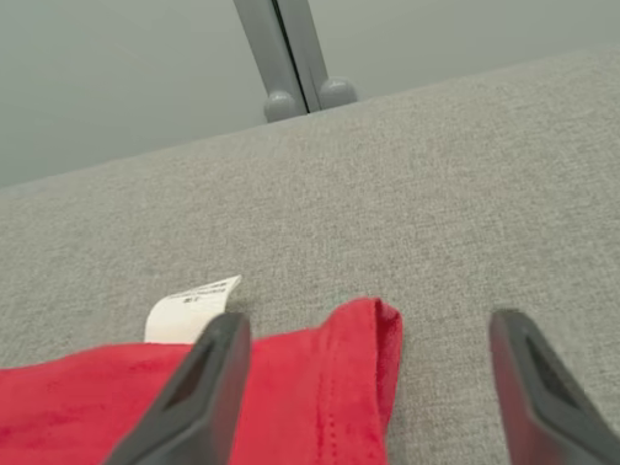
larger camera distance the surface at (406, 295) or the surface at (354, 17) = the surface at (354, 17)
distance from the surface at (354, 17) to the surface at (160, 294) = 50 centimeters
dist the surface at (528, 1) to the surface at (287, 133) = 42 centimeters
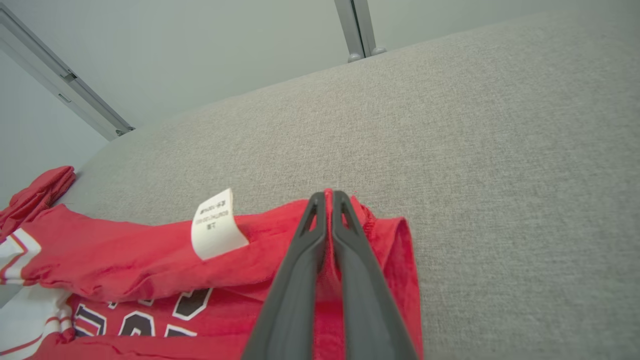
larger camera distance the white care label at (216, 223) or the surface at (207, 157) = the surface at (207, 157)
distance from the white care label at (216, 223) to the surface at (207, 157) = 21 centimeters
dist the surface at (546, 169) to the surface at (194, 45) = 88 centimeters
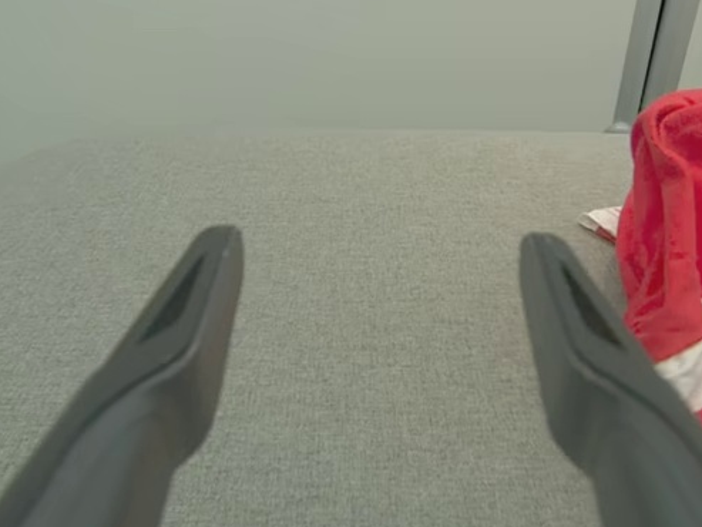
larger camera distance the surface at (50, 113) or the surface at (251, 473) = the surface at (50, 113)
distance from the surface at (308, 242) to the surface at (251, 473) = 15 centimeters
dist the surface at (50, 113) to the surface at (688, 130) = 84 centimeters
